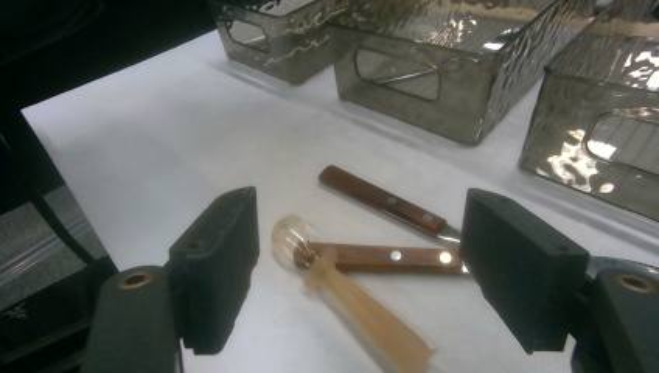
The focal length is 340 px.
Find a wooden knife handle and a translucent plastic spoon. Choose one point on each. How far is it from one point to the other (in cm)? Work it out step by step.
Wooden knife handle: at (334, 177), depth ≈ 25.2 cm
Translucent plastic spoon: at (398, 345), depth ≈ 16.2 cm
Difference across the image ≈ 8.8 cm
Depth difference = 25.2 - 16.2 = 9.0 cm
Distance = √(difference across the image² + depth difference²) = √(8.8² + 9.0²) = 12.6 cm
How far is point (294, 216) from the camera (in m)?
0.237
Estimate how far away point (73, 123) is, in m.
0.391
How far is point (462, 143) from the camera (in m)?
0.273
